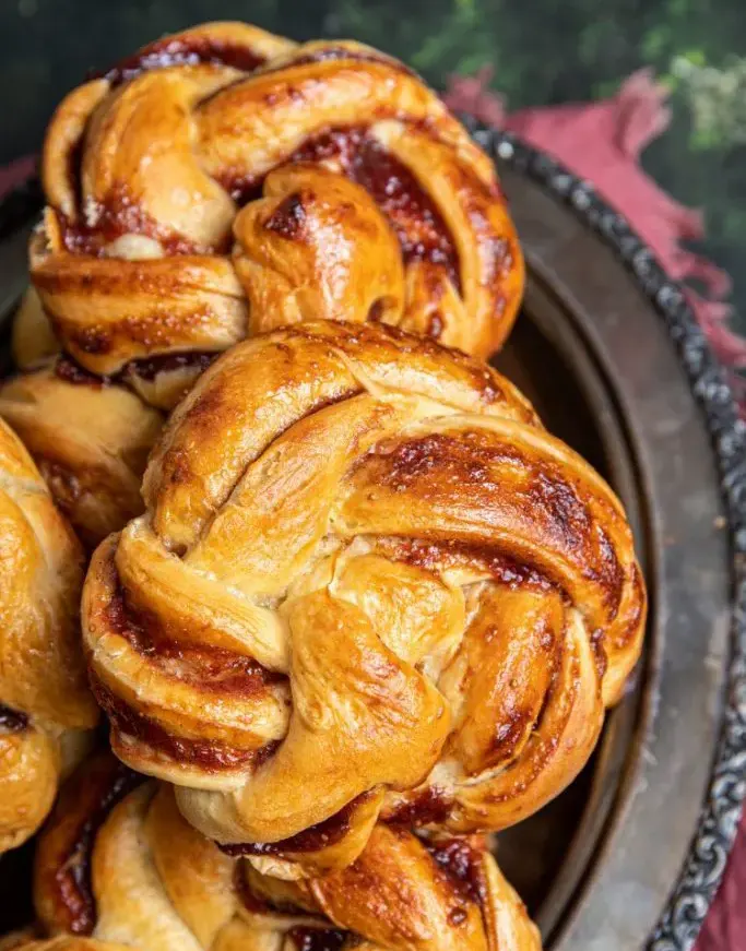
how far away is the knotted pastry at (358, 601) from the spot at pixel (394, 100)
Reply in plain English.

That's roughly 0.126 meters.

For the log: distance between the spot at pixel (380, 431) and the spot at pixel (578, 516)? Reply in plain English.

Straight line: 0.044 meters.

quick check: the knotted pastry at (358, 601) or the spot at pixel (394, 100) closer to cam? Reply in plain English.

The knotted pastry at (358, 601) is nearer.

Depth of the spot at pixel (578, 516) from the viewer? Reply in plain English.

The camera is 0.338 meters from the spot at pixel (578, 516).

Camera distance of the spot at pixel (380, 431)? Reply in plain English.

The spot at pixel (380, 431) sits about 0.326 meters away.

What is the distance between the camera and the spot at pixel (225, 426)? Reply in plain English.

It's roughly 0.319 meters from the lens.

